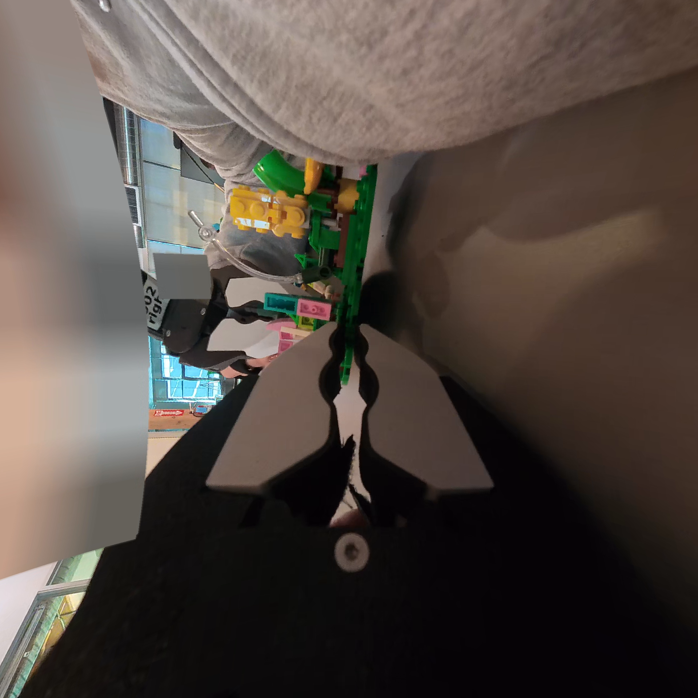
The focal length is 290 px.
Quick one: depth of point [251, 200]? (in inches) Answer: Around 4.9 inches
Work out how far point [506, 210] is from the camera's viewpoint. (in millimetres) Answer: Around 87 millimetres
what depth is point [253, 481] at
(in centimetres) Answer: Around 6.4 centimetres
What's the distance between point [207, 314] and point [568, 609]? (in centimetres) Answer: Around 25.4 centimetres
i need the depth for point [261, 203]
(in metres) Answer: Around 0.125 metres
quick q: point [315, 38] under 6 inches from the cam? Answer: Yes
